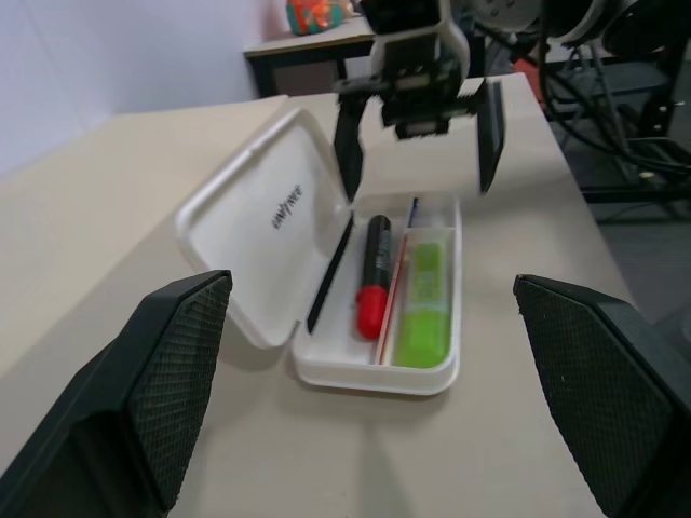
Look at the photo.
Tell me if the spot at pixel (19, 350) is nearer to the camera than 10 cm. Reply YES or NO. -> NO
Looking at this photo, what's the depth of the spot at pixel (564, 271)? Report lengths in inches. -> 10.7 in from the camera.
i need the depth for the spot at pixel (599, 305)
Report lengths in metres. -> 0.074 m or so.
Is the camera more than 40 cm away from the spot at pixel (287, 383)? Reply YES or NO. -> NO
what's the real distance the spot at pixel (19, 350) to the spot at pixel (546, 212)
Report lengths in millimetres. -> I get 400 mm.
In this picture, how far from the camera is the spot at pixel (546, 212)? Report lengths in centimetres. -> 33.0 cm, roughly.
